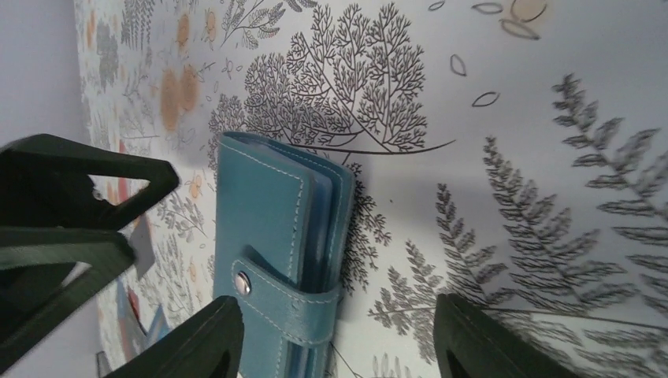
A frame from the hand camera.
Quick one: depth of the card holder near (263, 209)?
Approximately 125 millimetres.
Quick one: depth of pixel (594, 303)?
Approximately 71 millimetres.
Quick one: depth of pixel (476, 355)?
Approximately 67 millimetres.
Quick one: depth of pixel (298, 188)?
Approximately 109 millimetres.
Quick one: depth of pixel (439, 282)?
Approximately 98 millimetres.
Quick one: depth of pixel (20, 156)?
Approximately 164 millimetres.
